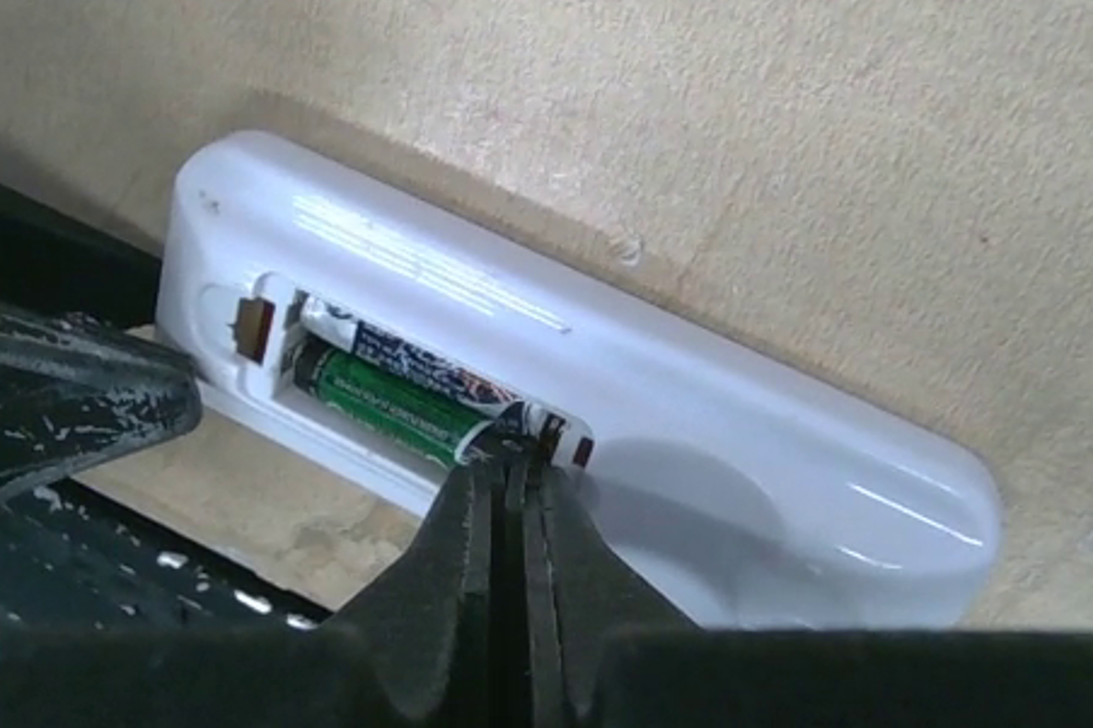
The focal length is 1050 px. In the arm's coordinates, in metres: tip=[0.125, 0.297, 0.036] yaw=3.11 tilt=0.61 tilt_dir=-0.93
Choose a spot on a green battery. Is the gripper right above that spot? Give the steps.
Green battery: pixel (424, 419)
Going straight down, the gripper lands at: (576, 399)
Error right in the picture ≈ -0.017 m
Error up in the picture ≈ 0.001 m
Picture right, in the arm's axes = (cos(yaw), sin(yaw)) = (cos(3.11), sin(3.11)) = (-1.000, 0.032)
Picture up, in the arm's axes = (-sin(yaw), cos(yaw)) = (-0.032, -1.000)
Move = error right × picture right + error up × picture up = -0.017 × (-1.000, 0.032) + 0.001 × (-0.032, -1.000) = (0.017, -0.002) m
New position = tip + move = (0.125, 0.297) + (0.017, -0.002) = (0.142, 0.295) m
Length of the move = √(0.017² + (-0.002)²) = 0.017 m
Lined up (within 0.02 m)? 0.017 < 0.02, so yes
